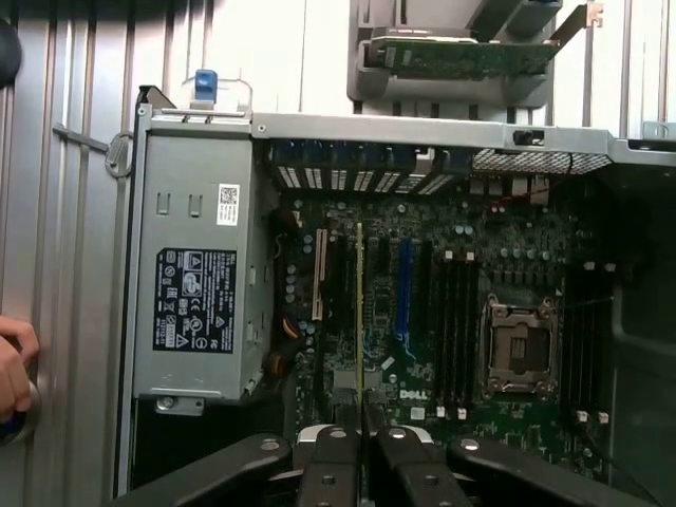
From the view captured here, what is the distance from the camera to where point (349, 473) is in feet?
0.274

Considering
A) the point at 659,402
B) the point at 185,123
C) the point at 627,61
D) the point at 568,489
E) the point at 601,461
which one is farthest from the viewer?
the point at 627,61

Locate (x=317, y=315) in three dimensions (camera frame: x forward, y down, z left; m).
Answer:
(0.391, 0.053, 0.018)

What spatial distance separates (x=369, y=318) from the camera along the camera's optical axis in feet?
1.329

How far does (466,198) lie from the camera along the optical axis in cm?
40.7

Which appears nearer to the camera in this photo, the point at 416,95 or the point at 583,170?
the point at 583,170

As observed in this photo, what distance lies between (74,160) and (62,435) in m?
0.278

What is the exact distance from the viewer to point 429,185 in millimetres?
358

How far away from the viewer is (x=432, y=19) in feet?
1.378

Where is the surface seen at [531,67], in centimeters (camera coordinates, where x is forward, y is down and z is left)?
(37.6, -17.5, -17.8)

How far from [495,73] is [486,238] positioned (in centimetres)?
15.7

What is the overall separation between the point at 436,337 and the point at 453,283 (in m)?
0.055

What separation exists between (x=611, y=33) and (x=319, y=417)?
1.630 feet

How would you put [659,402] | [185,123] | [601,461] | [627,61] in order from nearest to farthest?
[185,123] → [659,402] → [601,461] → [627,61]

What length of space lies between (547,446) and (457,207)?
25.1 centimetres

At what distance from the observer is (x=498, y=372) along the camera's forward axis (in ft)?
1.315

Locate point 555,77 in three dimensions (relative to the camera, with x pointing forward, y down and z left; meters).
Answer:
(0.430, -0.189, -0.228)

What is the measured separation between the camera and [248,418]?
0.261 m

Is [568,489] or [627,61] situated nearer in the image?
[568,489]

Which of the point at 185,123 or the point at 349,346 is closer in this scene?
the point at 185,123

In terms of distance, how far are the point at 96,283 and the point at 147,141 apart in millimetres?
224

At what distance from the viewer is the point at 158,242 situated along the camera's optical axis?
0.258 m

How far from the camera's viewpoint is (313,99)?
42.3 cm
